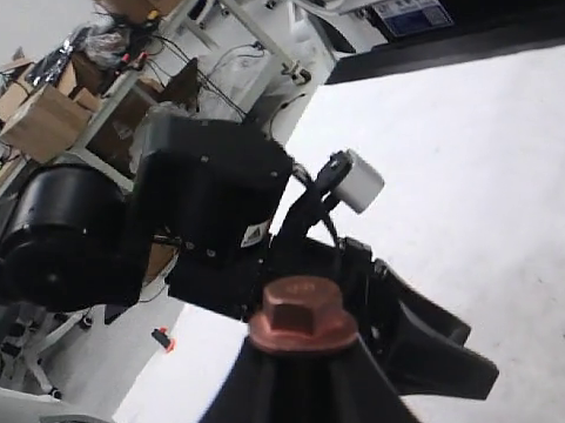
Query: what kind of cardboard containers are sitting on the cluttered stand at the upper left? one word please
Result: boxes
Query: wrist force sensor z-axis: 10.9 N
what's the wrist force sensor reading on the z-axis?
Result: 10.9 N
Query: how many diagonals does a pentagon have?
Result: a pentagon has five diagonals.
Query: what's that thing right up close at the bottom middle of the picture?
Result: a copper-coloured hex bolt
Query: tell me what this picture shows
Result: a close view of a reddish metal fastener in front of a black robot arm, with a white surface and a messy workspace behind it.
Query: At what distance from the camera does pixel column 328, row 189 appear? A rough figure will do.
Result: 15 inches
